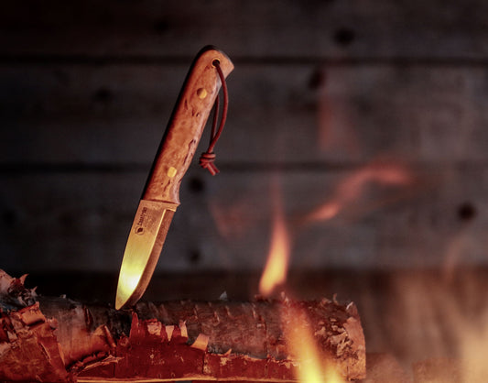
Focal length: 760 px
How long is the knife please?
200 millimetres
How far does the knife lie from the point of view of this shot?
550 millimetres
